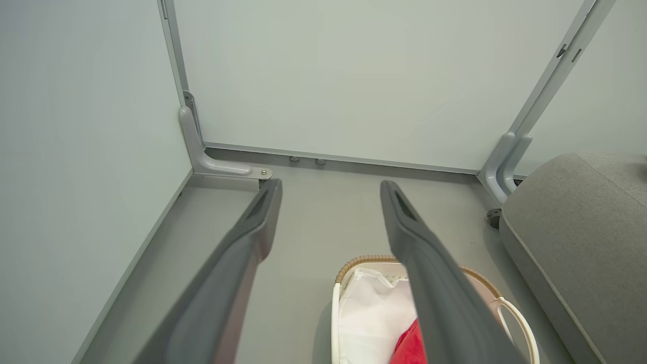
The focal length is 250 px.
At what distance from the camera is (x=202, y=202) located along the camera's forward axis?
0.732 meters

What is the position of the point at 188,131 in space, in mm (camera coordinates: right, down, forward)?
(-355, -159, 635)

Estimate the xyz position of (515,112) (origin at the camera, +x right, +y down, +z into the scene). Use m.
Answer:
(0.599, -0.249, 0.752)

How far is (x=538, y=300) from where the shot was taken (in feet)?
1.827

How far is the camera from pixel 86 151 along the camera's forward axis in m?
0.343

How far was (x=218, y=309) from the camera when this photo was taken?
0.060 m

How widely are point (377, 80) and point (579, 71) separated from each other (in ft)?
1.934

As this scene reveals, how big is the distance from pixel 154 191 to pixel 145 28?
323 mm

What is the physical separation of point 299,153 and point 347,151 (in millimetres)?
163

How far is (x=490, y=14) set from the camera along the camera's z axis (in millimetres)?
583

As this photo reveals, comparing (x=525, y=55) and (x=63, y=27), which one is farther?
(x=525, y=55)

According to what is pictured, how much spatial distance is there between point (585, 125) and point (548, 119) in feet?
0.485

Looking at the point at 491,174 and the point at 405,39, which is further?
the point at 491,174

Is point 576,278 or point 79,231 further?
point 576,278

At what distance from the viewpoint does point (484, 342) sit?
0.053m

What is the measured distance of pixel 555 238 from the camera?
510 mm

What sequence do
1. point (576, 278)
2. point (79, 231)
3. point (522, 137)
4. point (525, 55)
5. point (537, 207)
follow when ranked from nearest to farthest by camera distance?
point (79, 231)
point (576, 278)
point (537, 207)
point (525, 55)
point (522, 137)

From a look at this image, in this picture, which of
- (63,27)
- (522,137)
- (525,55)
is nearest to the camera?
(63,27)

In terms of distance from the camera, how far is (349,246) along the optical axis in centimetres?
67.8

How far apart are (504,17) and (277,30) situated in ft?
1.867

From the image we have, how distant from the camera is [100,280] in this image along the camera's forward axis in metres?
0.386

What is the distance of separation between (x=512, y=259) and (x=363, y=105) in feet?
1.958

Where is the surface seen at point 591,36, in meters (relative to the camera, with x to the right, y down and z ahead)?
(0.717, -0.418, 0.601)
